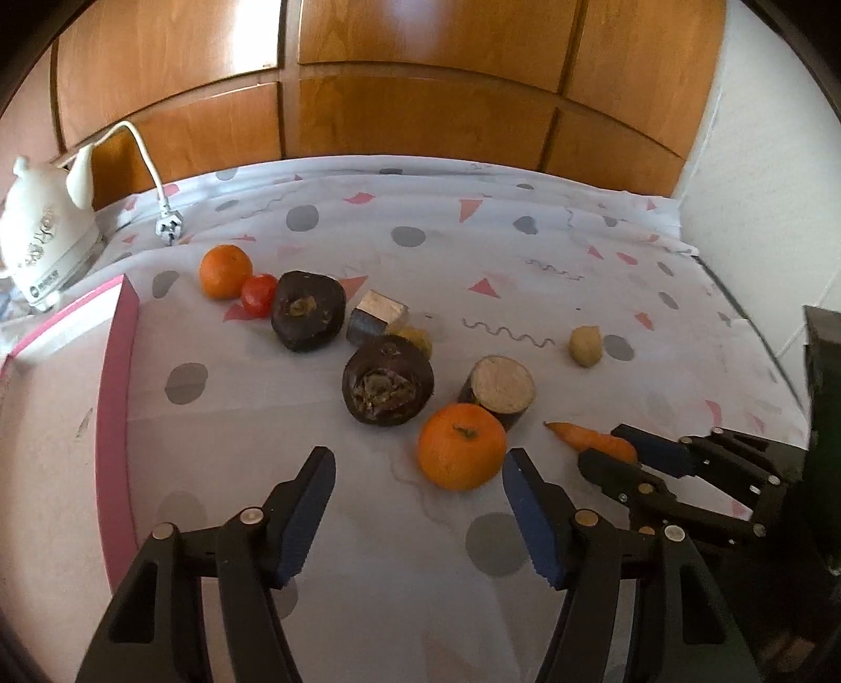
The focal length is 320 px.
Query: Should the operator aim the camera further left or right to frame the carrot at column 579, row 437 in the middle?
Result: Right.
Query: Bucketing x into two bins where bin 0 is the left half, which does the carrot at column 579, row 437 fall in, column 1 or column 0?
Result: Column 1.
